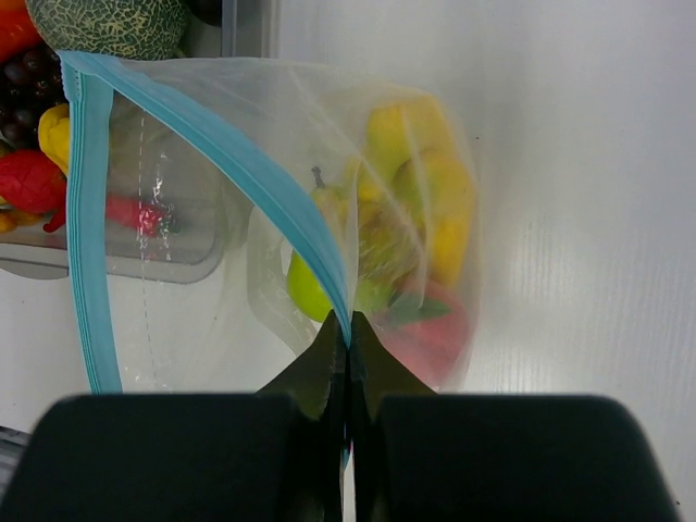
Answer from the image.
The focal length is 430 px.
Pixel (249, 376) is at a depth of 41.8 centimeters.
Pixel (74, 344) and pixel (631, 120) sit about 59.4 centimeters from each other.
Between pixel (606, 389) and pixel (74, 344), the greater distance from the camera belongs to pixel (74, 344).
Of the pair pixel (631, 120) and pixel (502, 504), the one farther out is pixel (631, 120).
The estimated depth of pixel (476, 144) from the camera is 33.0 centimeters.
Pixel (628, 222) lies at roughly 30.1 centimeters from the camera.
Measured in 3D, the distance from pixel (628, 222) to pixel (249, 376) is 34.9 centimeters.
